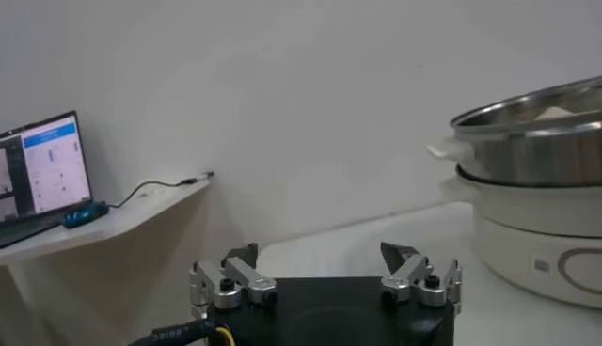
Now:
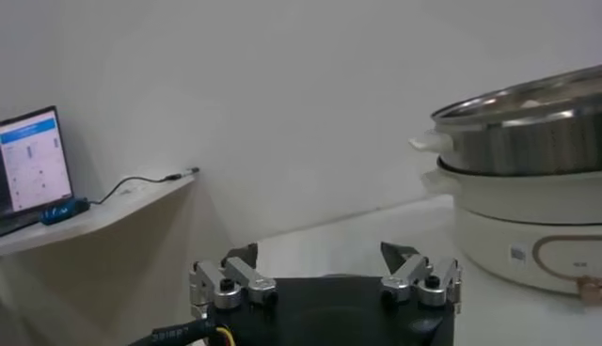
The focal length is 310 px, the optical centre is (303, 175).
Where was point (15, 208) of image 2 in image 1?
[37, 210]
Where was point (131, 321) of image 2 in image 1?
[146, 322]
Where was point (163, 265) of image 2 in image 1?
[177, 268]
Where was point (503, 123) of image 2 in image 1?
[527, 133]
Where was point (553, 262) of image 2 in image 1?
[580, 276]
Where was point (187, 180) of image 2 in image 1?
[203, 184]
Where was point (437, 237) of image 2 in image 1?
[455, 245]
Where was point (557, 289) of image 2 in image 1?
[584, 303]
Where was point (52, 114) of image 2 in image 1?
[72, 118]
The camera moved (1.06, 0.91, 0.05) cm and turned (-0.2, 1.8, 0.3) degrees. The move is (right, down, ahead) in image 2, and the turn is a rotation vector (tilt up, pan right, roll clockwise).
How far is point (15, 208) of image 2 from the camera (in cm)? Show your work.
In image 1: (37, 210)
Lens distortion: small
With the camera's turn undone = (37, 210) rotated by (0.2, -1.8, -0.3) degrees = (20, 211)
Parallax in x = 20 - 15 = 5 px, too small to triangulate
Depth by eye: about 79.0 cm
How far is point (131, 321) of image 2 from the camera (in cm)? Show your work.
In image 1: (146, 322)
Lens distortion: small
With the camera's turn undone = (146, 322) rotated by (0.2, -1.8, -0.3) degrees = (135, 324)
Parallax in x = 135 - 131 = 4 px, too small to triangulate
Depth by eye: about 90.6 cm
